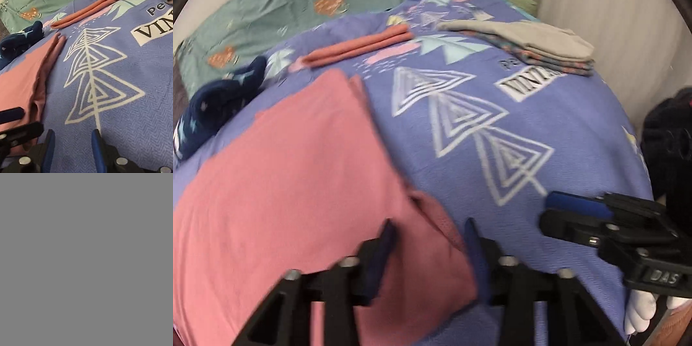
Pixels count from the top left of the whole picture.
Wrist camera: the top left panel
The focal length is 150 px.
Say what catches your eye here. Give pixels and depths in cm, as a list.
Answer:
- garment (14,85): 27.6 cm

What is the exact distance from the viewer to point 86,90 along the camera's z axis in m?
0.166

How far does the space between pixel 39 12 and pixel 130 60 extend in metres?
1.102

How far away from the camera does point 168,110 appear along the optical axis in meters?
0.102

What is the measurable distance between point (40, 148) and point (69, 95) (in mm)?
96

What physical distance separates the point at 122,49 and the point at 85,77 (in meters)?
0.058

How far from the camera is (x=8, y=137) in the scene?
12.2cm

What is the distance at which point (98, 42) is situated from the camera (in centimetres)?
21.5

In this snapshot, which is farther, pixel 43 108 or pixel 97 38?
pixel 97 38

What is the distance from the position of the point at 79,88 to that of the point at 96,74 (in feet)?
0.086

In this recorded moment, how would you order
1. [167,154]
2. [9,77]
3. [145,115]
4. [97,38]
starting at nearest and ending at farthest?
1. [167,154]
2. [145,115]
3. [97,38]
4. [9,77]

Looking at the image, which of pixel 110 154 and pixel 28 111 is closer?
pixel 110 154

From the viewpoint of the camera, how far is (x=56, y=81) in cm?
21.8

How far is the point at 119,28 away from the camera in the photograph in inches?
7.95

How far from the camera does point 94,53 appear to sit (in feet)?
0.662

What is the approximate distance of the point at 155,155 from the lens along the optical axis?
87 mm

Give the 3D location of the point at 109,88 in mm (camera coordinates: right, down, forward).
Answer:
(24, 2, 150)

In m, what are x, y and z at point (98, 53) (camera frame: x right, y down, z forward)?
(0.017, -0.044, 0.196)
